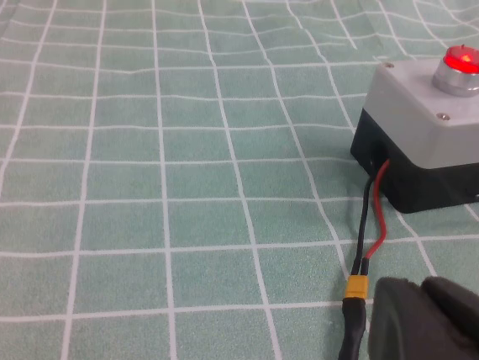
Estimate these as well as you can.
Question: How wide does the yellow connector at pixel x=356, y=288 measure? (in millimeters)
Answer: 10 millimeters

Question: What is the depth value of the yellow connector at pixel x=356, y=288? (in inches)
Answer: I'd say 10.2 inches.

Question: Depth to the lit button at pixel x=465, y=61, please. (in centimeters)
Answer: The depth is 28.8 centimeters.

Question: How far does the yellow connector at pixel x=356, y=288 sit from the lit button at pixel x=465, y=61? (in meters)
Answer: They're about 0.143 meters apart.

